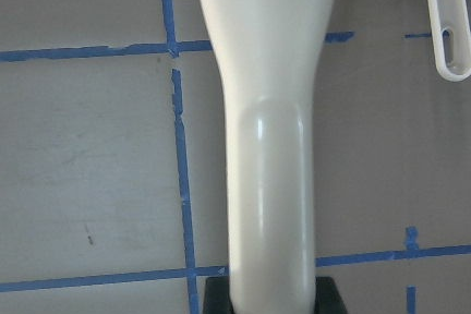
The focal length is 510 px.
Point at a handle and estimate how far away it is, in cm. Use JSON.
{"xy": [450, 29], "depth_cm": 44.4}
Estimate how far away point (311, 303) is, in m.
0.138
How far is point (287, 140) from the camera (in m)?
0.132
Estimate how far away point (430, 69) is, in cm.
52.4
